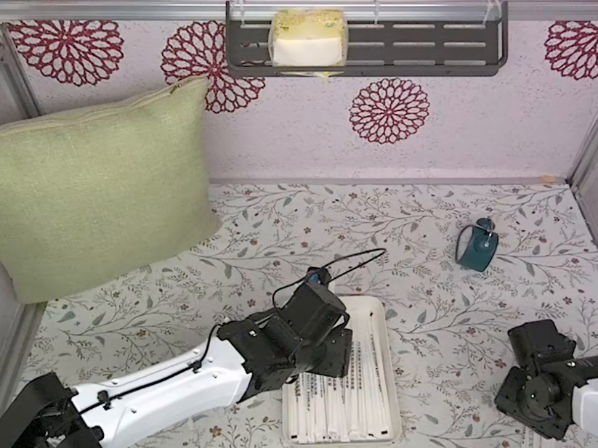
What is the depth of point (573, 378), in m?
0.618
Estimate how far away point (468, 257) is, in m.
1.047
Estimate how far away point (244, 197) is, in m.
1.216
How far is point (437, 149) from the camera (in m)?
1.232
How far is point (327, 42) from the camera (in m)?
0.921
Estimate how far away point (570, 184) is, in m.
1.259
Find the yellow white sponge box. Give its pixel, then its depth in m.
(310, 42), 0.921 m
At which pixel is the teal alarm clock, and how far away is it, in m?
(483, 239), 1.023 m
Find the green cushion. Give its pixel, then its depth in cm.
(120, 184), 83.4 cm
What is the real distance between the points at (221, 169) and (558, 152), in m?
0.775
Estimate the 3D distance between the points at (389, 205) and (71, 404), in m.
0.872
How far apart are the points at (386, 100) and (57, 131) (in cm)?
65.1
